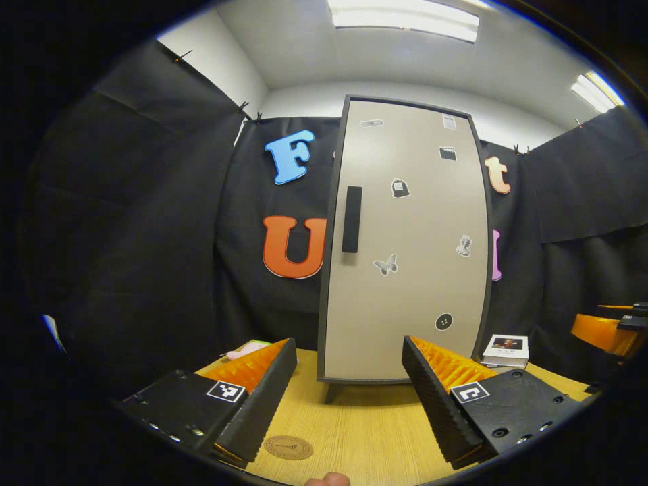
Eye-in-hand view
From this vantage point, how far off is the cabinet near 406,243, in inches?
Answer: about 16.2 inches
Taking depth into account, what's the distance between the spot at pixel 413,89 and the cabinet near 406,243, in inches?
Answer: about 68.0 inches
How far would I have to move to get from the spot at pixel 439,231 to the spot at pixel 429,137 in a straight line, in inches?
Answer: about 11.0 inches
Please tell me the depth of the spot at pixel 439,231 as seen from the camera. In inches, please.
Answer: about 15.9 inches
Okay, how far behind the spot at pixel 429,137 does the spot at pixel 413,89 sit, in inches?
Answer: about 31.1 inches
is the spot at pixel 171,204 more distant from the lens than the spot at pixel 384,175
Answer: yes
